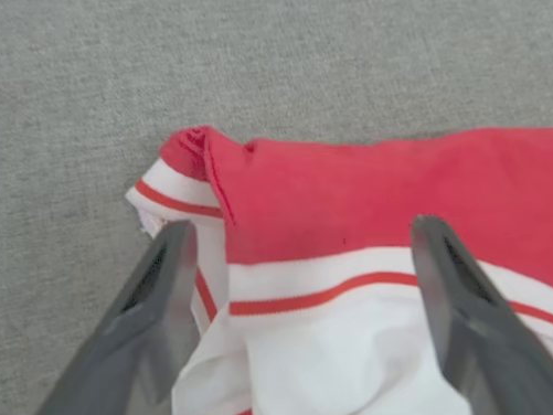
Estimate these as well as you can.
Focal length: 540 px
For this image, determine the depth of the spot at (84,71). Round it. About 20 centimeters.
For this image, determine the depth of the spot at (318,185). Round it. About 18 centimeters.
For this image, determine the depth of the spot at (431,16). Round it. About 23 centimeters.
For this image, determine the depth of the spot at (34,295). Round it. About 18 centimeters.
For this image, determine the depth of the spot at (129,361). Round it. About 8 centimeters.
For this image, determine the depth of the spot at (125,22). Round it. About 21 centimeters.
